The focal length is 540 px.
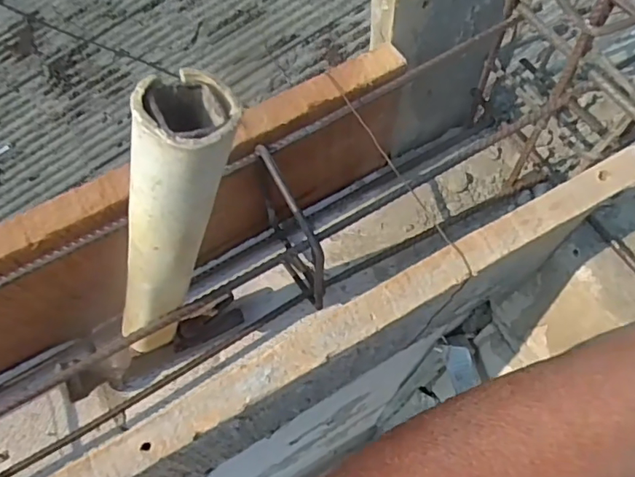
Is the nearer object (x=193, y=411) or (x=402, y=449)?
(x=193, y=411)

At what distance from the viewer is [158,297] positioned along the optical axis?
0.784 ft

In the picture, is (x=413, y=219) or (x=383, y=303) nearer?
(x=383, y=303)

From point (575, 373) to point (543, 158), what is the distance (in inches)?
8.56

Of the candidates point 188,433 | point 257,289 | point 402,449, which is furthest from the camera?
point 257,289

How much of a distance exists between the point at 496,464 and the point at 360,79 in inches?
8.07

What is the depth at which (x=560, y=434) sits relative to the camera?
0.221 metres

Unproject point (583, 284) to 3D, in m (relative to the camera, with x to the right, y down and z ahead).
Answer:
(0.187, 0.032, 0.377)

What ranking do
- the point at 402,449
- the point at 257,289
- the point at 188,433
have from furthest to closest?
the point at 257,289 → the point at 402,449 → the point at 188,433

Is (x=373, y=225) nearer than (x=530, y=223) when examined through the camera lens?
No

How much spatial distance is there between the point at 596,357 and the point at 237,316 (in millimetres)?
208

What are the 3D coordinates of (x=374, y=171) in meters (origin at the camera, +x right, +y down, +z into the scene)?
(0.044, -0.052, 0.411)

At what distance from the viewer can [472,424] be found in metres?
0.240

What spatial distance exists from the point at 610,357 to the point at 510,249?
0.203 ft

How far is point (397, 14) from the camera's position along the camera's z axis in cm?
29.3

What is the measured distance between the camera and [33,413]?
0.349 m

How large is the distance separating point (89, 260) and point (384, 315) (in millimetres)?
167

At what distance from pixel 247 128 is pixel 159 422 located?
0.501 feet

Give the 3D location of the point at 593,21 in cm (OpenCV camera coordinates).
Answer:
(13.2, -10.4, 25.7)

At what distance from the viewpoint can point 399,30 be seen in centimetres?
30.4

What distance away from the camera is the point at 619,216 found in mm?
381

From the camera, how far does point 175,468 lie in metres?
0.304

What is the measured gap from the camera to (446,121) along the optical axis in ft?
1.390
